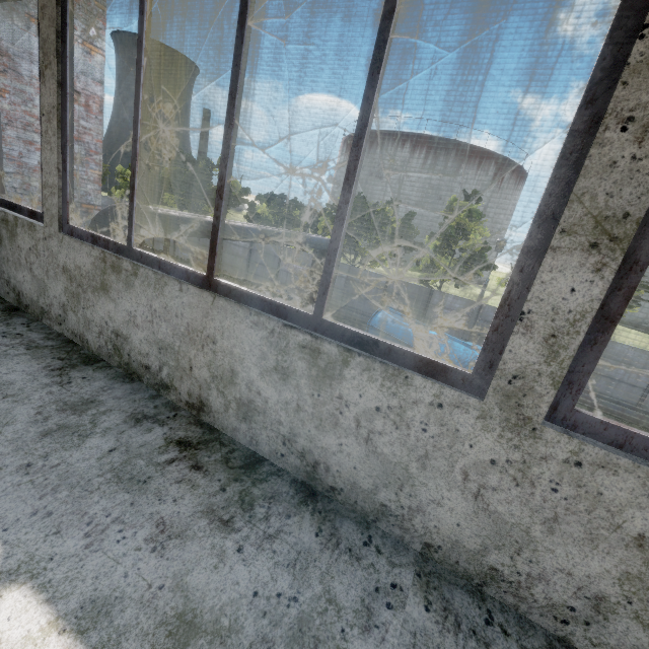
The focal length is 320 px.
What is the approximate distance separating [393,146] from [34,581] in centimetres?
9106

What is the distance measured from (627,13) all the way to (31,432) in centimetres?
284

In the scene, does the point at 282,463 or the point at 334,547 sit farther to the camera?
the point at 282,463

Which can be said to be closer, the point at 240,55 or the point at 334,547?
the point at 334,547

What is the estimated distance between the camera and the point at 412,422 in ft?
4.62

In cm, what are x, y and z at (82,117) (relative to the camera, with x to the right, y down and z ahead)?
(-571, -489, 766)

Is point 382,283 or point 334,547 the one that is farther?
point 382,283

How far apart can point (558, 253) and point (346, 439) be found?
3.78 feet

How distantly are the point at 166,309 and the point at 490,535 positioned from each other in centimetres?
203

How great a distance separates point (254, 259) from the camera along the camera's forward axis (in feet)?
86.2

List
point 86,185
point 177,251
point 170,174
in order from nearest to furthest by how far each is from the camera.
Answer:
point 86,185 → point 170,174 → point 177,251

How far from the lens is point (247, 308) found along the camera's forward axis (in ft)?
5.63

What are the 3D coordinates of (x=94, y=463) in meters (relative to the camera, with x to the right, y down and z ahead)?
(-1.09, 0.66, 1.54)

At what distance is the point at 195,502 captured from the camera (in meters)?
1.47

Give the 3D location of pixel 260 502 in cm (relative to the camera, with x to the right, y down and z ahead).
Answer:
(-31, 85, 155)

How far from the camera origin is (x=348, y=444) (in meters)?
1.57

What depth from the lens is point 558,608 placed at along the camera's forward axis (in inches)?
49.7

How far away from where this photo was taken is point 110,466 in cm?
154

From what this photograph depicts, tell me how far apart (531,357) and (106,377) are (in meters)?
2.46

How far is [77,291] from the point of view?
2418 mm

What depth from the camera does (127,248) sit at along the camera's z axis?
2.12 meters

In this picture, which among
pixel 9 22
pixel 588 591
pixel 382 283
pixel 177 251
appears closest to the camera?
pixel 588 591

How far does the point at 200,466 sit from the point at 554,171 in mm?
1957
